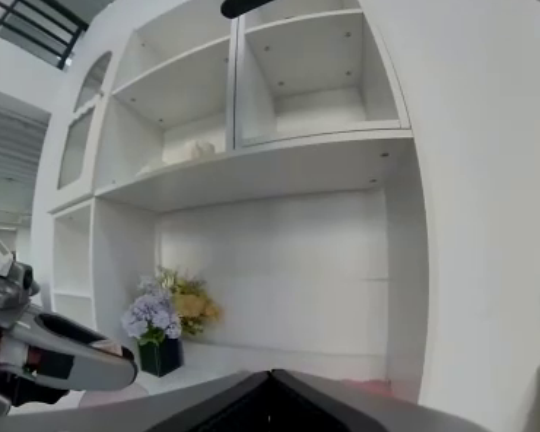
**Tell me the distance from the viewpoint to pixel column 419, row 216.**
28.8 centimetres

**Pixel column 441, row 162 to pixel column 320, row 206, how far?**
32.8 centimetres

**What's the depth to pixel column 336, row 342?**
46.0 centimetres

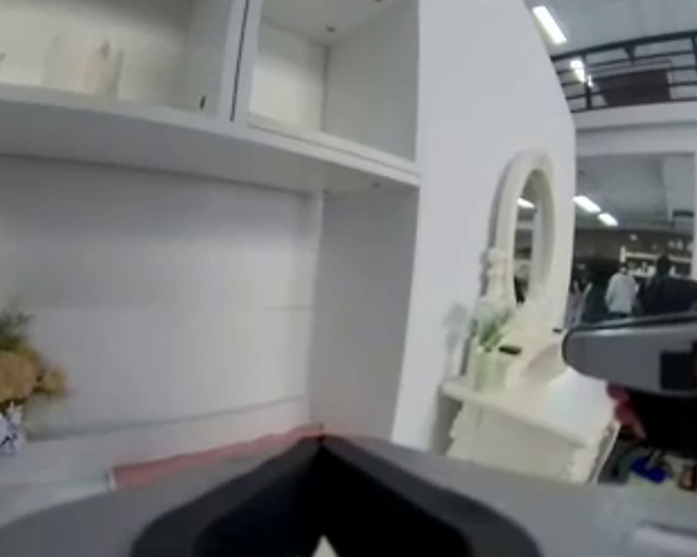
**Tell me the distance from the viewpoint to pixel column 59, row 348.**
38.0 centimetres

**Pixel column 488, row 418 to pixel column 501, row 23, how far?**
143.2 centimetres

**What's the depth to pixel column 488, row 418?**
90.9 centimetres

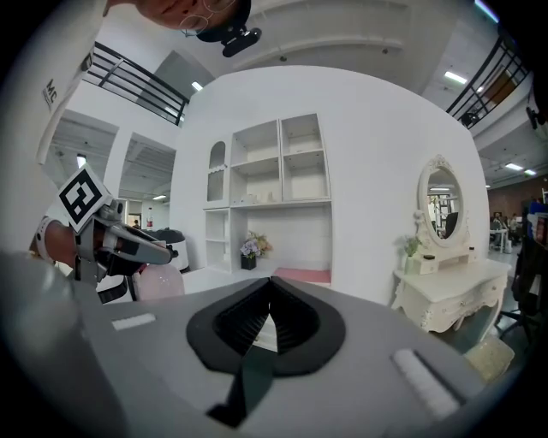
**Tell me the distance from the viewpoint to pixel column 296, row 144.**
97.8 centimetres

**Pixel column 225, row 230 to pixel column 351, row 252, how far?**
107.2 centimetres

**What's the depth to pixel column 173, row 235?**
105.2 centimetres

